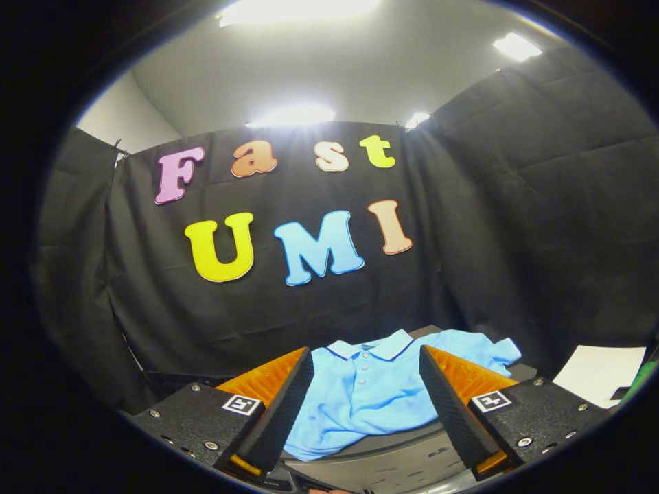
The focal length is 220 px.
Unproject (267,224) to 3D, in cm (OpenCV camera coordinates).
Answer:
(-27.9, -11.4, 97.4)

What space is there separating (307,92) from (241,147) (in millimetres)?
1506

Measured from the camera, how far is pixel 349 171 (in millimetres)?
1082

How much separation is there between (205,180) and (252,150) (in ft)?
0.964

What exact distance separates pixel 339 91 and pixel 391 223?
196.9cm

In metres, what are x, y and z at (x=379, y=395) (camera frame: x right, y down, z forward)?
(0.057, 0.227, 0.232)

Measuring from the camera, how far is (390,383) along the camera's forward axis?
0.835 ft

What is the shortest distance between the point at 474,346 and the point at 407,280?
70.7 centimetres

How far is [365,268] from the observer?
3.167ft

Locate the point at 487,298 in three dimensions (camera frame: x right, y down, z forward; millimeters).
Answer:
(664, 254, 766)

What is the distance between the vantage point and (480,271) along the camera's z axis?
0.809 meters

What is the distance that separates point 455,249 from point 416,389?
0.869 m

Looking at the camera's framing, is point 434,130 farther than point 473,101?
Yes

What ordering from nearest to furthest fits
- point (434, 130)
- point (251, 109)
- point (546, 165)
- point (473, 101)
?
1. point (546, 165)
2. point (473, 101)
3. point (434, 130)
4. point (251, 109)

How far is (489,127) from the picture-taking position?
734mm

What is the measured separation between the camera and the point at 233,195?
95.5 centimetres

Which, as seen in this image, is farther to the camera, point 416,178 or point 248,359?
point 416,178

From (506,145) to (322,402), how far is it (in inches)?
47.16

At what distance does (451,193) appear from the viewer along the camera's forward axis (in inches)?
37.79

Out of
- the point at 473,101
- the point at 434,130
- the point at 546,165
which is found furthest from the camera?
the point at 434,130

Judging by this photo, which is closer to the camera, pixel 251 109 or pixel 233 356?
pixel 233 356

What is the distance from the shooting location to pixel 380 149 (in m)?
1.151

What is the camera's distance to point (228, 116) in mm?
1921
